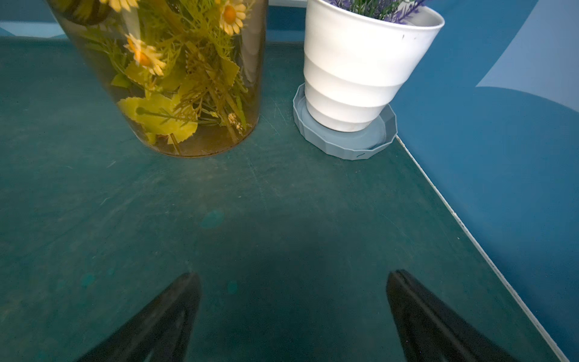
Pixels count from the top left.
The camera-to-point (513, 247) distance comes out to 0.22 m.
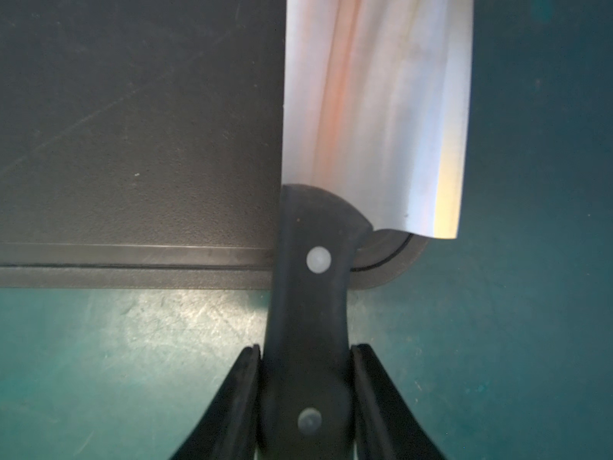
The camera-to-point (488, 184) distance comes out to 0.14 m.
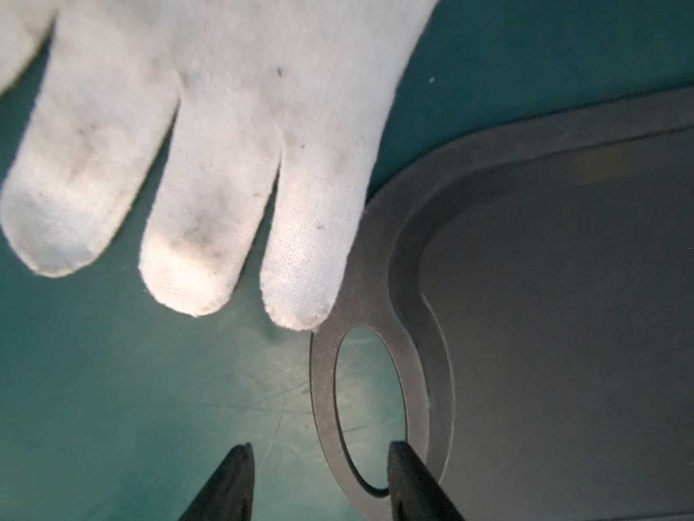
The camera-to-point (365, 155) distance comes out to 0.09 m.
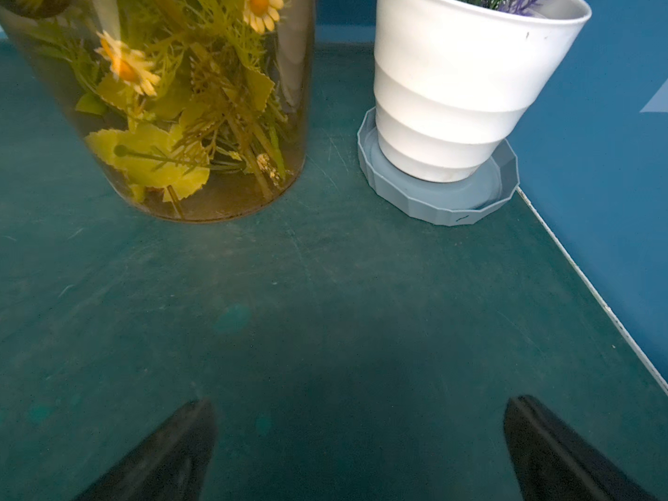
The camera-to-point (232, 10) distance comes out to 0.15 m.
